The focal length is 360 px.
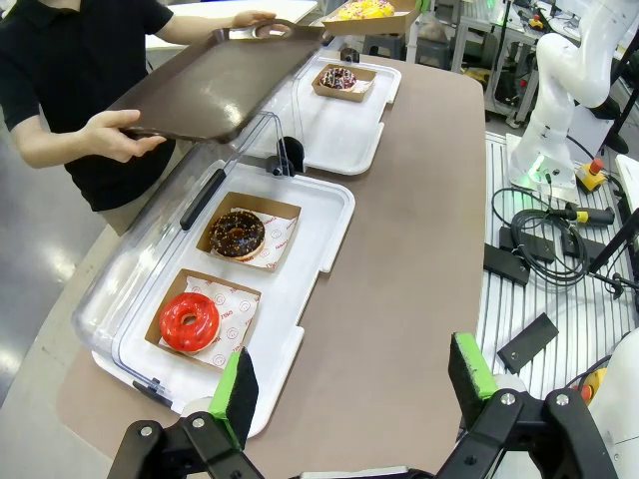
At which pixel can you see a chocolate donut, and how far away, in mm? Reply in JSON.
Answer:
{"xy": [237, 233], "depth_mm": 596}

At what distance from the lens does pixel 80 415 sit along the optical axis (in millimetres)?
434

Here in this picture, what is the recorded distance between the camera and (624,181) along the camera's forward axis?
81.1cm

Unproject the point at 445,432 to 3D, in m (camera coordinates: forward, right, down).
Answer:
(0.431, 0.175, 0.259)

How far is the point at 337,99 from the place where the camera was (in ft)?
2.811

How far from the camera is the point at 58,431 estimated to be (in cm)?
115.6

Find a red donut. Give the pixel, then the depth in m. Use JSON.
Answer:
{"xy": [191, 321], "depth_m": 0.508}

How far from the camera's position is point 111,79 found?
61.4 cm

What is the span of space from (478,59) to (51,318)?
3279 mm

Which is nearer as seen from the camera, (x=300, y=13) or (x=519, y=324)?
(x=519, y=324)

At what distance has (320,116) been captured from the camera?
81.5 cm

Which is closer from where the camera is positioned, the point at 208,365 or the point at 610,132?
the point at 208,365

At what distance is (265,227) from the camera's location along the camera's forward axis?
0.627 meters

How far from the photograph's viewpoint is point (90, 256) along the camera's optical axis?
1.684 meters

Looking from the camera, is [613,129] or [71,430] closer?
[71,430]

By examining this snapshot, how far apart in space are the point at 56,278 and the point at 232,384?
2.037 metres

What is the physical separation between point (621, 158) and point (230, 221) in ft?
3.940

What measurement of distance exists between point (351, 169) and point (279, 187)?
0.143m

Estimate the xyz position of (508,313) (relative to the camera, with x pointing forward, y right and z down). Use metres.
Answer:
(0.683, 0.401, 0.146)
